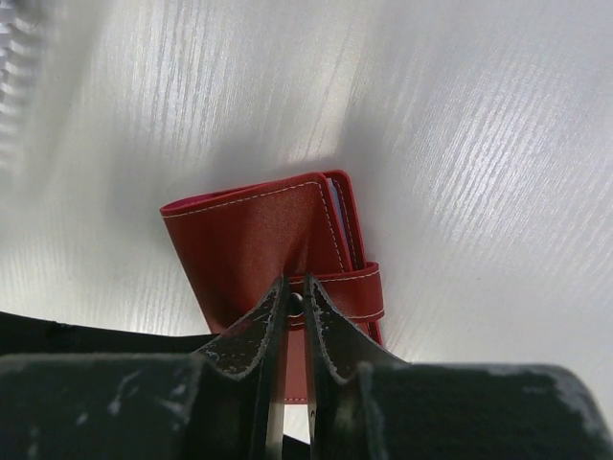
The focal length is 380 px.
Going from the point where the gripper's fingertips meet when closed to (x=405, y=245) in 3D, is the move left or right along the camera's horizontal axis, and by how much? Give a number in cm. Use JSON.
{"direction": "right", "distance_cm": 4.3}

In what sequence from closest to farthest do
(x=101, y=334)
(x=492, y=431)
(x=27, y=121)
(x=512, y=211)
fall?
1. (x=492, y=431)
2. (x=101, y=334)
3. (x=512, y=211)
4. (x=27, y=121)

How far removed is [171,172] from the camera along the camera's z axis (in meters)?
0.16

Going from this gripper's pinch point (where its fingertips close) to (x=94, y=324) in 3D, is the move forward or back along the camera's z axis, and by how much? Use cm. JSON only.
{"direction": "forward", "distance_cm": 5.8}

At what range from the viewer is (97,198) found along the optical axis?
173mm

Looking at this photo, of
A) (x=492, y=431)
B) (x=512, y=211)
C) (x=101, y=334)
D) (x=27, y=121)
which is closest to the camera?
(x=492, y=431)

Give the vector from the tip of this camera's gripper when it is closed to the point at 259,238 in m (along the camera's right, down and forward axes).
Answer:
(-0.015, -0.018, 0.001)

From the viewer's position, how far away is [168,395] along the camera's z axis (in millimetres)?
31

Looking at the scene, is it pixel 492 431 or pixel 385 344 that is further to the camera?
pixel 385 344

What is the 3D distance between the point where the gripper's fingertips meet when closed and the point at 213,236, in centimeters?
4.0

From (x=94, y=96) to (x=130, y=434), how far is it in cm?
16.1

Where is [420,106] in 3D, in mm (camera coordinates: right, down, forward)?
(39, -43, 128)

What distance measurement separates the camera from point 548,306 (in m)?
0.15

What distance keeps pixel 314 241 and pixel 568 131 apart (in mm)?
93

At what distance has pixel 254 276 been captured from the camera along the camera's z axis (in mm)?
156

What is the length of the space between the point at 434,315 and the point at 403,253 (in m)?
0.03

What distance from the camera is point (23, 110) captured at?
16.2cm

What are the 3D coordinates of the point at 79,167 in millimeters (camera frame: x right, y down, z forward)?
(-102, -30, 168)

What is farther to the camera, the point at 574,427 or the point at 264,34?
the point at 264,34

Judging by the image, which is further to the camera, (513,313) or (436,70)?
(513,313)

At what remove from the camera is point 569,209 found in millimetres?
131

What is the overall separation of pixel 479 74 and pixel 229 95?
8.8 centimetres

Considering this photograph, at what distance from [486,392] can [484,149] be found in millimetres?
116

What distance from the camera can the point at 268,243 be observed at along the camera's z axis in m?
0.15

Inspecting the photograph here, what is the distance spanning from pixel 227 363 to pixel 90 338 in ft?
0.22

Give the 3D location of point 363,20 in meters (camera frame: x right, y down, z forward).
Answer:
(0.019, -0.070, 0.122)

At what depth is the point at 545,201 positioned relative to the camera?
0.431 ft
